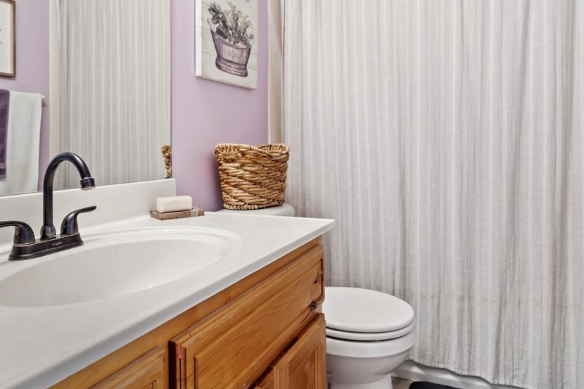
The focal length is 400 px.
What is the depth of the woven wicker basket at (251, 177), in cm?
154.2
